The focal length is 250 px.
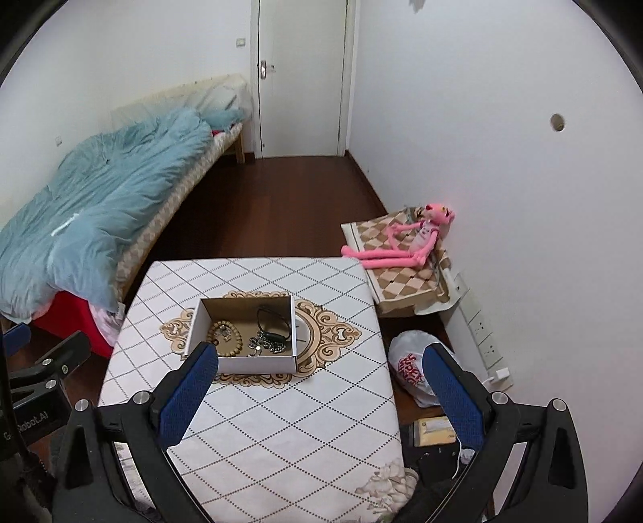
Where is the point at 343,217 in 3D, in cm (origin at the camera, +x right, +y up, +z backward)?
(14.5, 35.5, -155.4)

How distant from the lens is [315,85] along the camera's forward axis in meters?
1.820

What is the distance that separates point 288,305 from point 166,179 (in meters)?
0.784

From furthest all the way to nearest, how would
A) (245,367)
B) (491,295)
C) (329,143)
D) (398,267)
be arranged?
(329,143), (398,267), (491,295), (245,367)

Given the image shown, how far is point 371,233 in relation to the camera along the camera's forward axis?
1033mm

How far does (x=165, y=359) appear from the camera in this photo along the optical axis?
392mm

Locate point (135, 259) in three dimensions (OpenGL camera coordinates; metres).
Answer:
(-0.588, 0.044, -0.630)

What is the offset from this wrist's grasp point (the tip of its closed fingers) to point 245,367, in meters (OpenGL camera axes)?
(-0.121, -0.115, -0.239)

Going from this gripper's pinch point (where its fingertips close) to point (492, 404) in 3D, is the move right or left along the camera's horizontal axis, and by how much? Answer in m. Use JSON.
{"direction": "right", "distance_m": 0.057}

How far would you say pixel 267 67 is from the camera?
5.348 ft

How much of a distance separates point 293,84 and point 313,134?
22.46 inches

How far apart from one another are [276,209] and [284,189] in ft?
1.007

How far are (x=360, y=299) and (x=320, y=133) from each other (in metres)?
2.220

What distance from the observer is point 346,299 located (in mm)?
520

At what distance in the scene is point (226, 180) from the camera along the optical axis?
193.5 centimetres

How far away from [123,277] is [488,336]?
1.123 meters

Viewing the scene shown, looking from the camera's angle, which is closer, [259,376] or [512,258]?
[259,376]

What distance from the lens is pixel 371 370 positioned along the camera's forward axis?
16.03 inches

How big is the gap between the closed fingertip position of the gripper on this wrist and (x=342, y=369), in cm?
31.0

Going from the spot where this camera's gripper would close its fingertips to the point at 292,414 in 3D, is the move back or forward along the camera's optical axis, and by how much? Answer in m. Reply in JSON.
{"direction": "forward", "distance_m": 0.219}

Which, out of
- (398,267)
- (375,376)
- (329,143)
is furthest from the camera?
(329,143)

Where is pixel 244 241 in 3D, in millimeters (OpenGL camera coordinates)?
(-426, 182, -1344)

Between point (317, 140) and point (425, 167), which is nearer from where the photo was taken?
point (425, 167)

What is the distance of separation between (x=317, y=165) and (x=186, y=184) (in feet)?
4.867

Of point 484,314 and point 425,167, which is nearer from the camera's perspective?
point 484,314

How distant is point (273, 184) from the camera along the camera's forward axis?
6.132 feet

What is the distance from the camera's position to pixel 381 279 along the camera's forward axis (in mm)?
883
